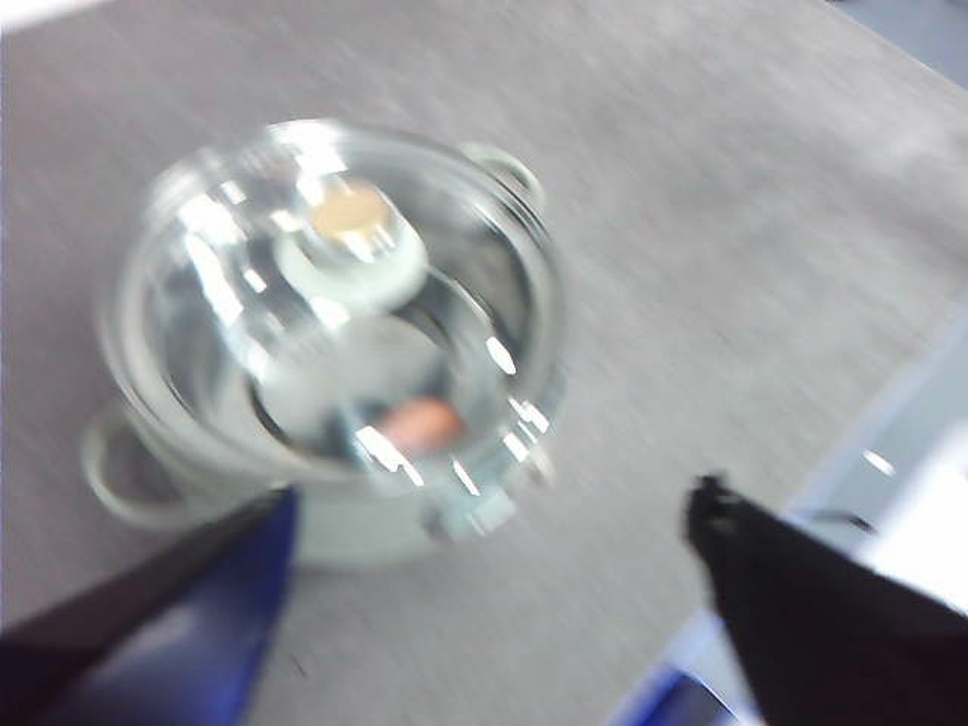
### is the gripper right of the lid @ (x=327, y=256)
Yes.

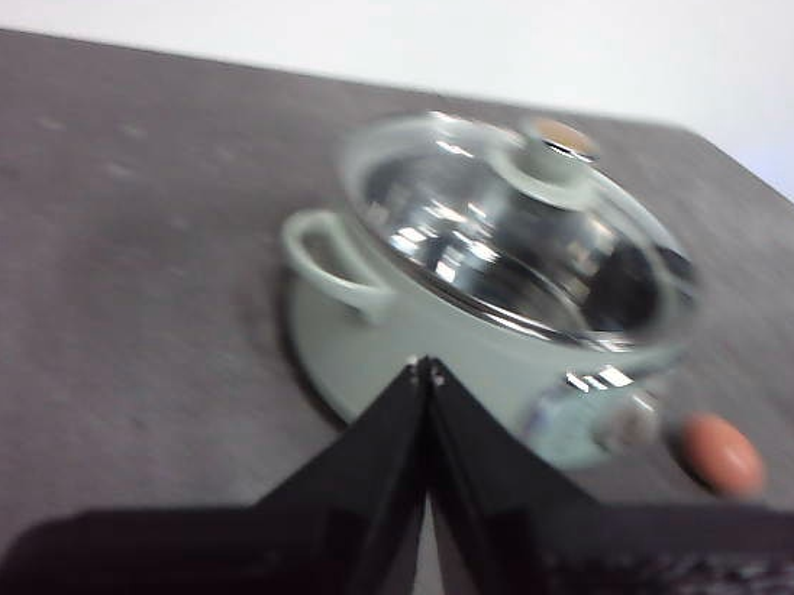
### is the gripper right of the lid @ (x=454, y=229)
No.

